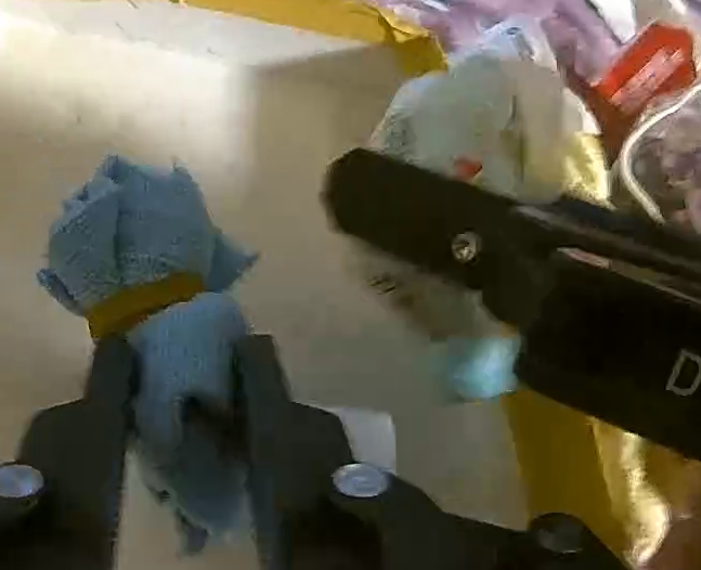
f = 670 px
what's the gap in depth from the spot at pixel (691, 419) to the spot at pixel (165, 313)
Answer in metres. A rough figure will do.
Answer: 0.03 metres.
Let me know the depth of the spot at pixel (314, 542). Answer in metres. A rough figure will do.
Answer: 0.08 metres.
How much distance separates the camera from the spot at pixel (88, 241) (metres)? A rough figure will do.
Answer: 0.12 metres.
What's the distance to the spot at pixel (161, 152) from the camera position (metres)? A rough figure will do.
Answer: 0.22 metres.
How much distance separates the camera from the spot at pixel (415, 47) (metres)? A rough figure will do.
Answer: 0.26 metres.
The spot at pixel (245, 126) closer than 0.1 metres to the lens?
Answer: No.
